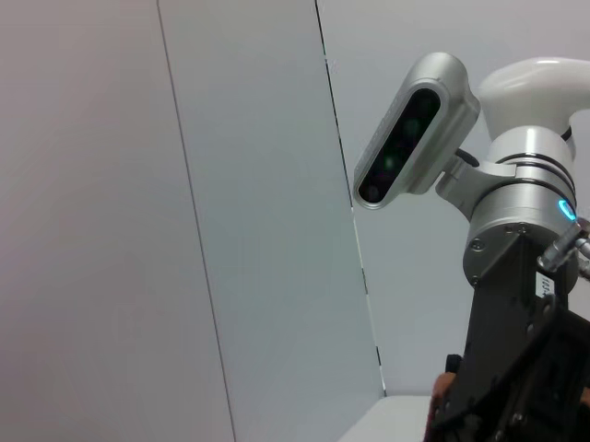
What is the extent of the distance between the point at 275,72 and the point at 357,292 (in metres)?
0.372

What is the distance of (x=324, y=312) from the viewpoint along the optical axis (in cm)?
82.3

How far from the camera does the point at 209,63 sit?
0.674m

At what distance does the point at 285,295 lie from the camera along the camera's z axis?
0.742 m

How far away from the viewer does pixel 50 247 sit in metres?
0.462

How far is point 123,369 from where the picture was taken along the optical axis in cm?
50.7

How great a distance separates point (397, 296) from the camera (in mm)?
908

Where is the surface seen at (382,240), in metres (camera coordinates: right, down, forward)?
(0.151, 0.028, 0.910)

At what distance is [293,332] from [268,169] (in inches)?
8.68

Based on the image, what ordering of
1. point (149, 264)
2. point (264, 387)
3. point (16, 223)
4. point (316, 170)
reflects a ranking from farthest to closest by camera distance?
point (316, 170) → point (264, 387) → point (149, 264) → point (16, 223)

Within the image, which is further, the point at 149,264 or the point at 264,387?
the point at 264,387

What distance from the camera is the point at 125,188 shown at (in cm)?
53.8

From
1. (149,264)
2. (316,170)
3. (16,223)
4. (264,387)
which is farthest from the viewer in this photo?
(316,170)

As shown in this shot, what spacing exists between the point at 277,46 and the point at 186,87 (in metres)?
0.218

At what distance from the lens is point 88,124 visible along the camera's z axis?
0.511 m

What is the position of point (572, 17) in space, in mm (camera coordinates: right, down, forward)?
(373, -272, 746)

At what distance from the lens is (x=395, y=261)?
903mm

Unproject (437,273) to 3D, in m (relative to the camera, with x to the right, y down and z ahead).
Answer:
(0.231, 0.077, 0.874)

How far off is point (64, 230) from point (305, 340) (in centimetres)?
39.3

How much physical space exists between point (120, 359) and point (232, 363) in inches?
6.34

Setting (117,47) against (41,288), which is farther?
(117,47)

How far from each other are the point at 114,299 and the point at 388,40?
580 millimetres

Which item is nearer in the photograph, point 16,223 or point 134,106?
point 16,223
